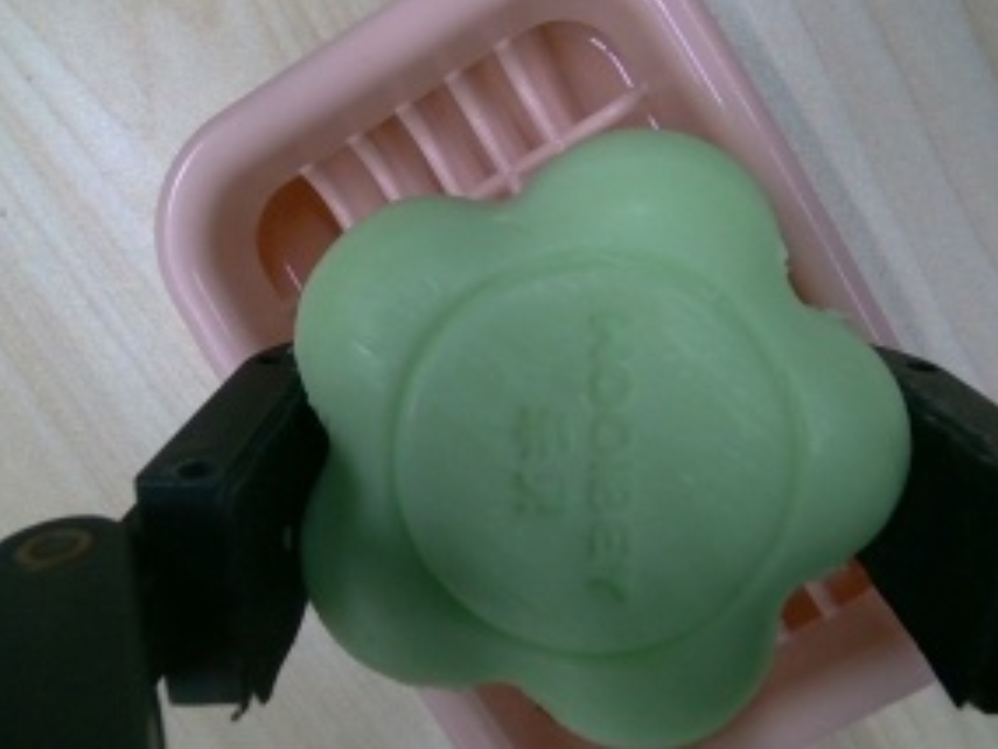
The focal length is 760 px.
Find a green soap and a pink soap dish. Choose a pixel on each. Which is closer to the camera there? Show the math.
Green soap: pixel (618, 428), depth ≈ 6.9 cm
Pink soap dish: pixel (551, 43), depth ≈ 11.7 cm
Compare the depths: 6.9 < 11.7
Answer: green soap
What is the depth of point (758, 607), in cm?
7.3
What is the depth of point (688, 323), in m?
0.068
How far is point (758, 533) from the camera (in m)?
0.070
